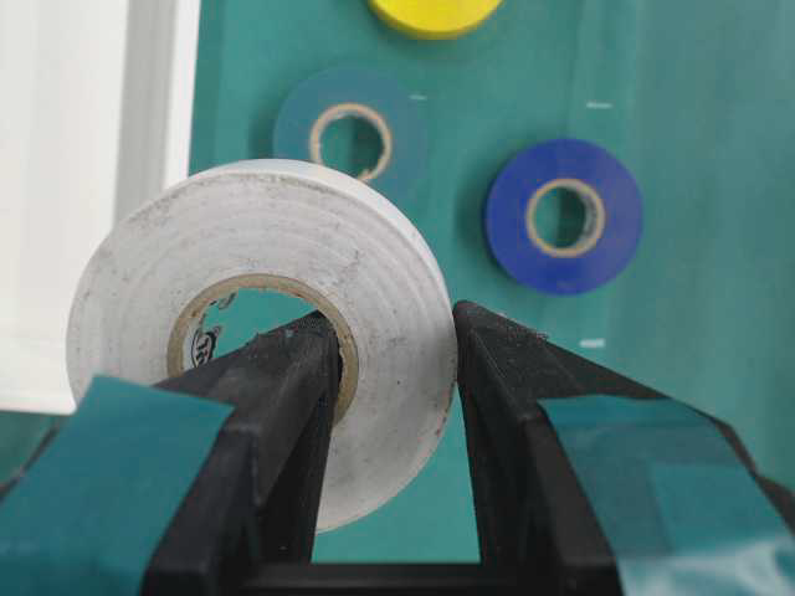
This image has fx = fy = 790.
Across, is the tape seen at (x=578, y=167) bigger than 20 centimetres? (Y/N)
N

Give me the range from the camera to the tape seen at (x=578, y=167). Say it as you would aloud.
thirty-eight centimetres

